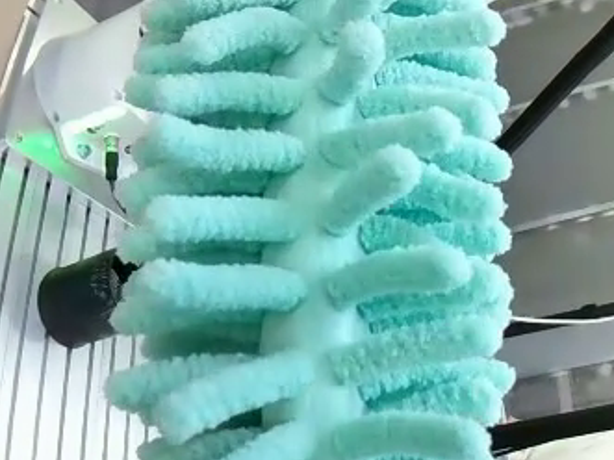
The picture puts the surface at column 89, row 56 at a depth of 64.3 cm.
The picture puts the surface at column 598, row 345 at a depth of 234.2 cm.
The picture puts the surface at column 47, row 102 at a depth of 65.6 cm.
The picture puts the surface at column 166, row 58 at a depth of 11.1 cm.
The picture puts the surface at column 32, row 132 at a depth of 63.7 cm.
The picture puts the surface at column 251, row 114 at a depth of 11.1 cm.
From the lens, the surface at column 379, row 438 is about 9.4 cm away.
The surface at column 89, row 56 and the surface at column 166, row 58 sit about 58.5 cm from each other.
